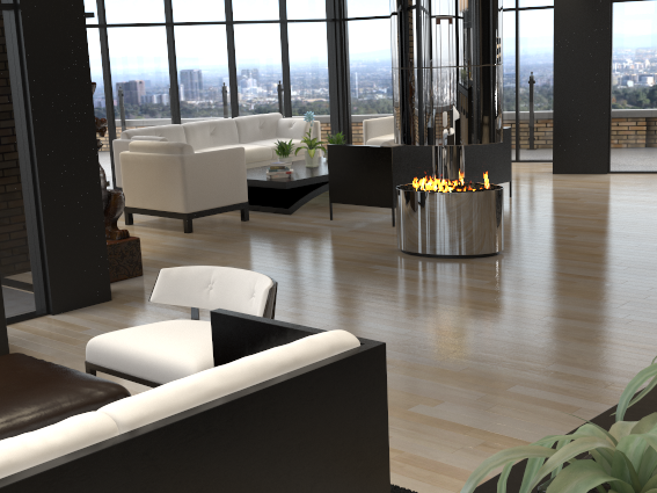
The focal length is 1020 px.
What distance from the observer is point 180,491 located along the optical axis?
271cm

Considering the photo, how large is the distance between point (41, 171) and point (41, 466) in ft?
15.0

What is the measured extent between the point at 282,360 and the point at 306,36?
11666 mm

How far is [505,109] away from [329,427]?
11.5 meters

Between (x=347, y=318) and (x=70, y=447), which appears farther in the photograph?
(x=347, y=318)

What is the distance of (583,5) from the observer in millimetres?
12251

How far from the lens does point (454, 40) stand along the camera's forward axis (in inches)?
306

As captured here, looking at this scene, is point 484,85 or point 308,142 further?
point 308,142

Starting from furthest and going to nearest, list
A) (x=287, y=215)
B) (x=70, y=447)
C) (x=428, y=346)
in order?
(x=287, y=215)
(x=428, y=346)
(x=70, y=447)

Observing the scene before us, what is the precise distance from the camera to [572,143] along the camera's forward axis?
1260cm

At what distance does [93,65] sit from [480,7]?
5.55m

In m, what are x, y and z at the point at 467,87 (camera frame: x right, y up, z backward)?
(1.05, 1.20, -7.82)

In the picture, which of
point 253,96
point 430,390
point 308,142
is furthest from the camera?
point 253,96

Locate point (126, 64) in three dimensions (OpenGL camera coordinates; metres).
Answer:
(-2.37, 2.14, -12.06)

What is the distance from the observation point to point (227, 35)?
13.2 meters

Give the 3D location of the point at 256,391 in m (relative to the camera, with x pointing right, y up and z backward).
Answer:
(-0.20, -0.41, -2.89)

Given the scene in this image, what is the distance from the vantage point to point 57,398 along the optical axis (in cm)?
379

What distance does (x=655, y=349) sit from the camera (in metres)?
5.58

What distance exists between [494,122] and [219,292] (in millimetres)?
3691

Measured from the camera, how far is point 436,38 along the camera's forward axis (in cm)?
780

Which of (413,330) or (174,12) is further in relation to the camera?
(174,12)

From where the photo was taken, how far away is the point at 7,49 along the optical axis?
6.56 meters

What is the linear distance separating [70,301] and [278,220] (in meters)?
3.59
